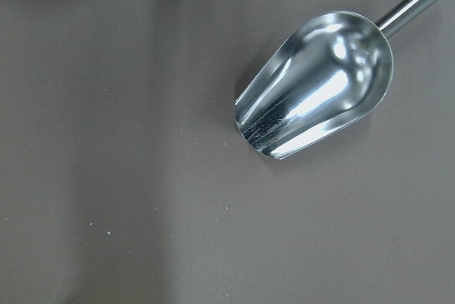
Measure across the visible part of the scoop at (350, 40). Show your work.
Real size ≈ 8.1 cm
Opposite edges: (324, 14), (390, 80)
Apparent size = sqrt((390 - 324)^2 + (80 - 14)^2) = 93 px
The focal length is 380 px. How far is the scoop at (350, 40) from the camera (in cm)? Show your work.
Distance = focal length * real size / apparent size = 380 * 8.1 / 93 = 33.1 cm
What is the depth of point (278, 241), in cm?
38.1
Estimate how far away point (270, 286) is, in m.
0.383
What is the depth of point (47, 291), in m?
0.379
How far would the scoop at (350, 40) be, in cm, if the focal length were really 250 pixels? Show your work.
Distance = focal length * real size / apparent size = 250 * 8.1 / 93 = 21.8 cm
